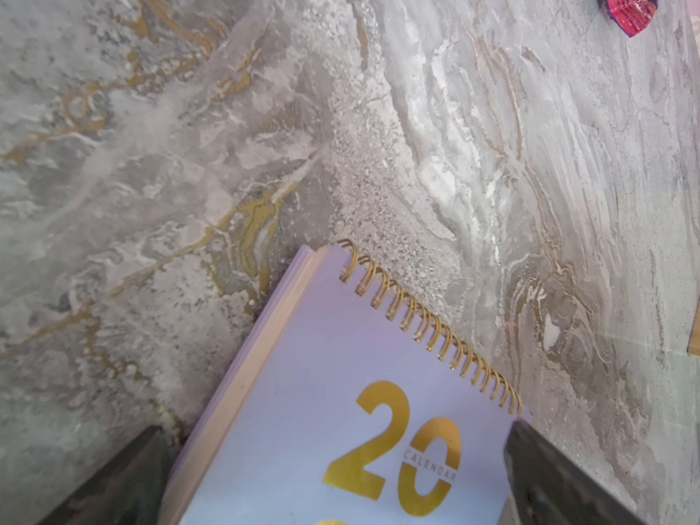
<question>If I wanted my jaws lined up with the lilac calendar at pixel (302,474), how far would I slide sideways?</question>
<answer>left 1.1 cm</answer>
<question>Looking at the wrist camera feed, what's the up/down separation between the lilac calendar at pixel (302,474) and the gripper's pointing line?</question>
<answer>down 1.9 cm</answer>
